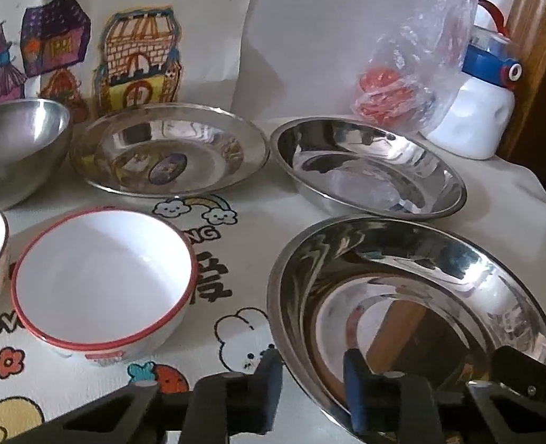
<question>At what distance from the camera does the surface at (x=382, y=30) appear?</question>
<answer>about 409mm</answer>
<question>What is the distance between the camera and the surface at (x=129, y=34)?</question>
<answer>about 305mm</answer>
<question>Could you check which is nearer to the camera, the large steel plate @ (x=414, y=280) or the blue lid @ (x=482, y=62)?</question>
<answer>the large steel plate</answer>
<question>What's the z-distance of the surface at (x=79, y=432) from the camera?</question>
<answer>about 64mm</answer>
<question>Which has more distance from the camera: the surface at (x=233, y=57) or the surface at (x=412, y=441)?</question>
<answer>the surface at (x=233, y=57)</answer>
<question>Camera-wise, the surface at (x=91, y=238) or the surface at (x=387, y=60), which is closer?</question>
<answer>the surface at (x=91, y=238)</answer>
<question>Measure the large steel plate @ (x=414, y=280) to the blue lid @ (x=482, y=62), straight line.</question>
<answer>about 299mm</answer>
